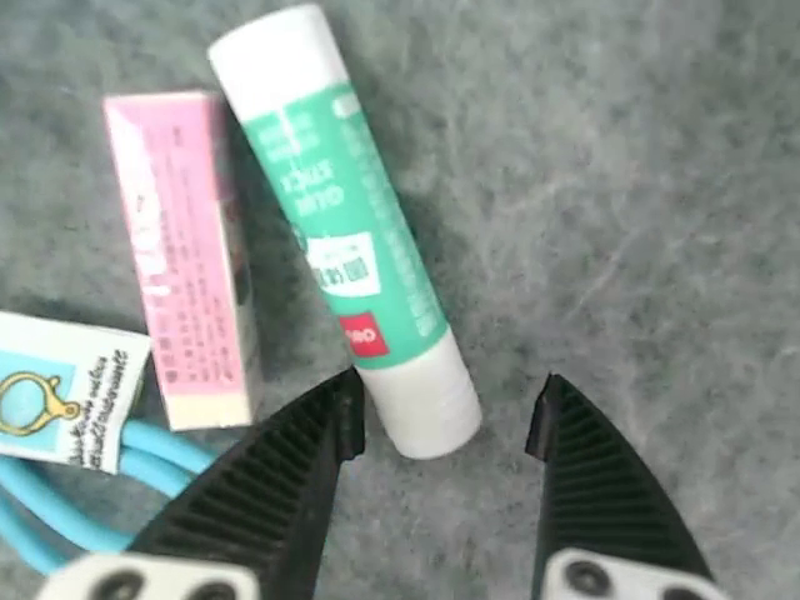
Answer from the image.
Could you estimate how far the tag is from the camera in millimetres? Digits only.
108
What's the depth to the pink eraser box in millimetres? Digits only.
94
